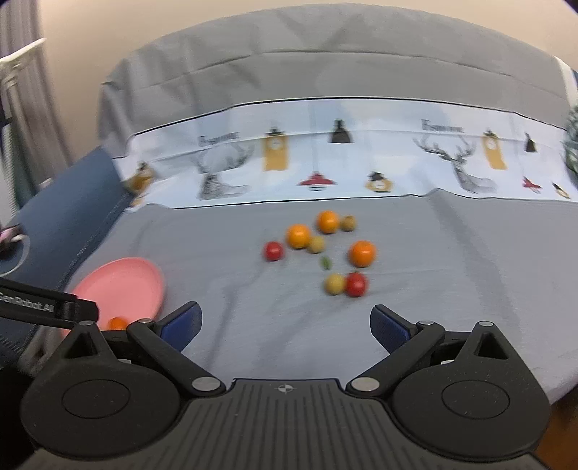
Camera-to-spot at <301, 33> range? roughly 523 mm
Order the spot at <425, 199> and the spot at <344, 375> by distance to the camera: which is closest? the spot at <344, 375>
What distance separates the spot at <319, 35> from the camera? roughly 527 mm
